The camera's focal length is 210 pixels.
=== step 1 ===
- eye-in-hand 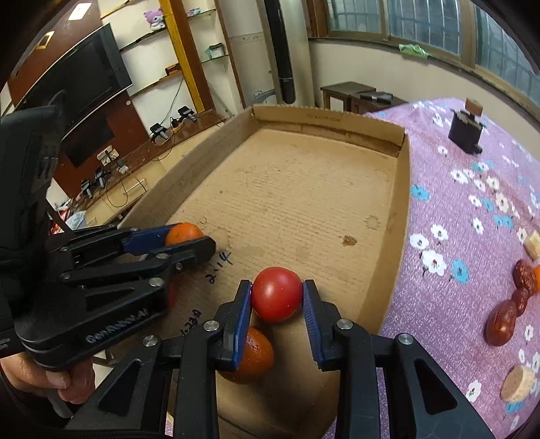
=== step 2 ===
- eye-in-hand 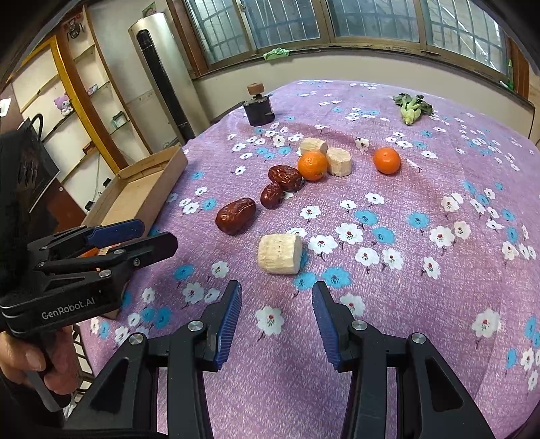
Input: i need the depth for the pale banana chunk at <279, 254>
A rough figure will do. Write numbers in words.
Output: sixteen centimetres
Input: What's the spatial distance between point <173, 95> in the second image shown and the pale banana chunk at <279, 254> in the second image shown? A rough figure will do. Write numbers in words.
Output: one hundred ninety-five centimetres
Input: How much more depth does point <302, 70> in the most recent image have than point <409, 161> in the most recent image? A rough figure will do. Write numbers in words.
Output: eighty-nine centimetres
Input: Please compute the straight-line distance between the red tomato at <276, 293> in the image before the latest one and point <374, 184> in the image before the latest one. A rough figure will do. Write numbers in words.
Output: fourteen centimetres
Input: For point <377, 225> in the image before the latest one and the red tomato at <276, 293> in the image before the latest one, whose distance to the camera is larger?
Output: point <377, 225> in the image before the latest one
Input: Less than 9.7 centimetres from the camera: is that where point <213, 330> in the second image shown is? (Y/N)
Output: Y
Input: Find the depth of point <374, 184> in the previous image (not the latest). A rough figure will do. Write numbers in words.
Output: eighteen centimetres
